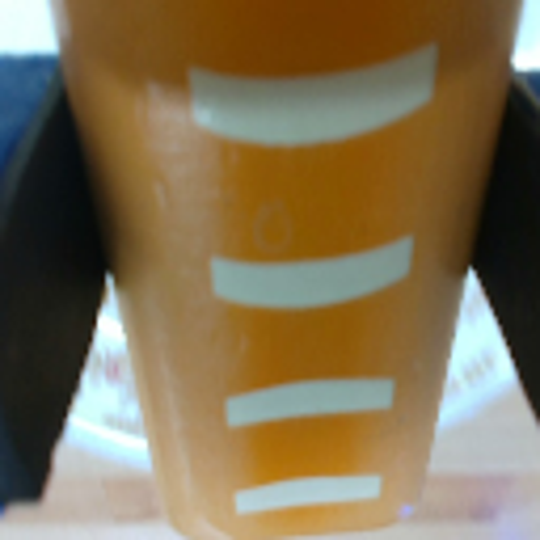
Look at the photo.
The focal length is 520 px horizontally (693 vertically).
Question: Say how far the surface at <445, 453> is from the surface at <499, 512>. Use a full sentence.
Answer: Measured in 3D, the distance from the surface at <445, 453> to the surface at <499, 512> is 5.4 cm.

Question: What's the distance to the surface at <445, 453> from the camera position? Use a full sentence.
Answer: In camera coordinates, the surface at <445, 453> has a depth of 24.5 cm.

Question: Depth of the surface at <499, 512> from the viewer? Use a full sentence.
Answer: The surface at <499, 512> has a depth from the camera of 27.0 cm.

